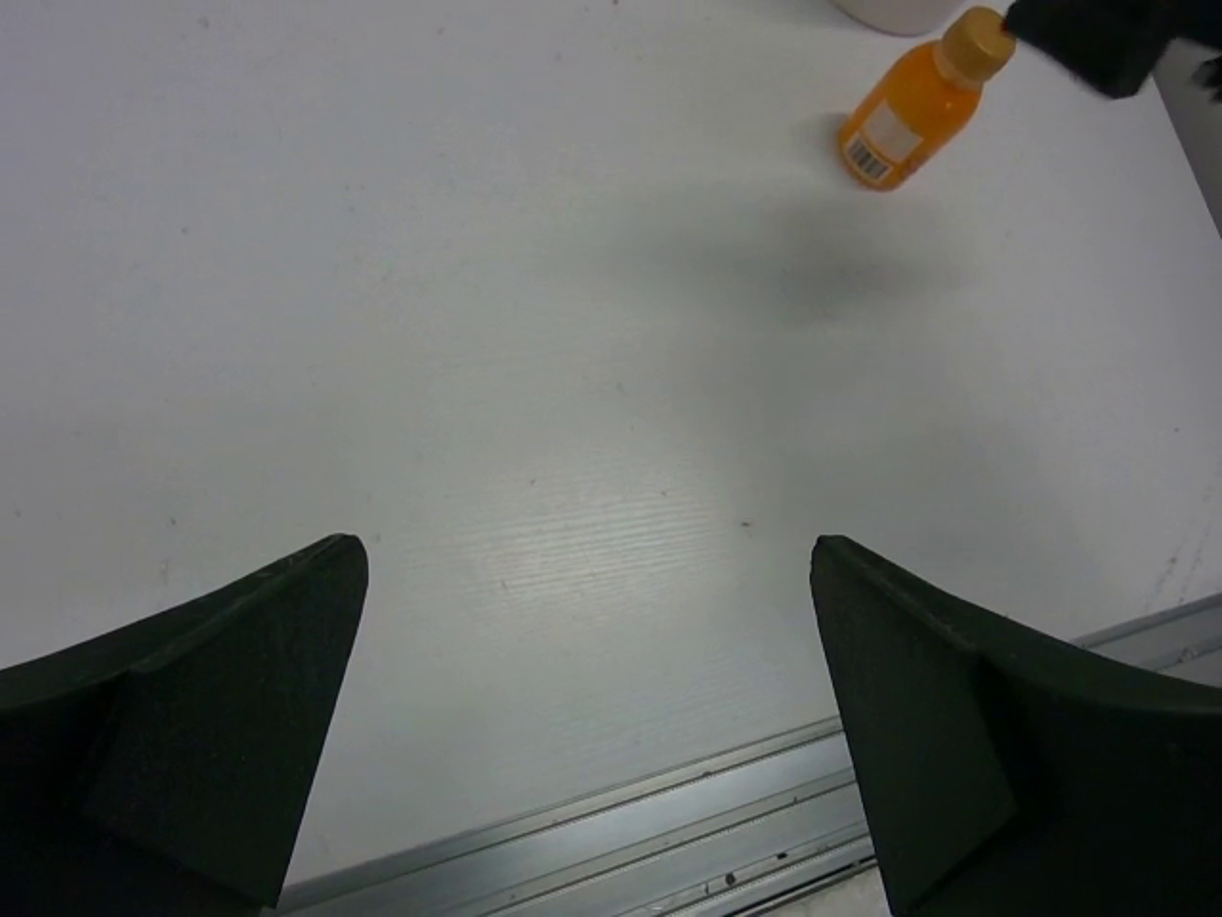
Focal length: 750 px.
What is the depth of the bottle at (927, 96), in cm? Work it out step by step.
Real size ≈ 5.9 cm
Edges: (895, 64), (960, 129)
Size in pixels = √((960 - 895)² + (129 - 64)²) = 92 px
Depth = focal length × real size / size in pixels = 750 × 5.9 / 92 = 48.1 cm
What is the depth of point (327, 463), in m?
0.366
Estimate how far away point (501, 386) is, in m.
0.405
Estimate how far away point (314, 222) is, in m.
0.396
